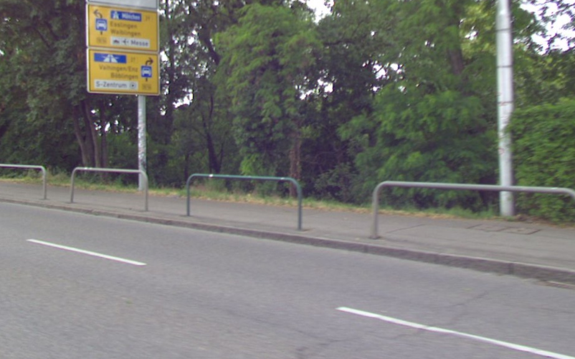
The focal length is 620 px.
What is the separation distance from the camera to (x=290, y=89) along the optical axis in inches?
626

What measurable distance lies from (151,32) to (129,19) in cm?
81

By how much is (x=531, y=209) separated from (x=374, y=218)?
3.36 m

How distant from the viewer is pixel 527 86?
18.1 metres

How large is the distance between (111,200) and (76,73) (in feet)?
17.4

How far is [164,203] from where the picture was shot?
598 inches

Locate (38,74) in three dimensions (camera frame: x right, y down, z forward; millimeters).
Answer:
(-8319, -3415, 20042)

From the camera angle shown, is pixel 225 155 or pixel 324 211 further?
pixel 225 155

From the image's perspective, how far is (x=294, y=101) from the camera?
55.7 ft

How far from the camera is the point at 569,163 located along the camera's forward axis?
39.2 feet

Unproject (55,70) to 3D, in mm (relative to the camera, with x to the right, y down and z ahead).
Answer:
(-7808, -3546, 20152)

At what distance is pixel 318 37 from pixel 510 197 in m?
6.38

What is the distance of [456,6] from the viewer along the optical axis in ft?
41.5

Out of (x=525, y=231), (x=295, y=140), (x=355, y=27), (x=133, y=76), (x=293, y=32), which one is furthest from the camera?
(x=355, y=27)

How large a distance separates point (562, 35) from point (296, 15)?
25.4 ft

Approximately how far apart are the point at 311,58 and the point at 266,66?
2048 millimetres

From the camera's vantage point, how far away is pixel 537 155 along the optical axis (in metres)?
12.4

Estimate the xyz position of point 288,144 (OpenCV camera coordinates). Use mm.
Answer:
(3, -961, 17319)

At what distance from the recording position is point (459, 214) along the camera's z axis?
1271 cm

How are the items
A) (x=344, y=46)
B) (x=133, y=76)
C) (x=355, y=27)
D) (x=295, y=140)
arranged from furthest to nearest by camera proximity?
(x=355, y=27) → (x=344, y=46) → (x=133, y=76) → (x=295, y=140)

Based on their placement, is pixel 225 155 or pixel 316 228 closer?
pixel 316 228

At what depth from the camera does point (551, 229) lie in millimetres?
10763

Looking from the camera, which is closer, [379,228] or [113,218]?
[379,228]
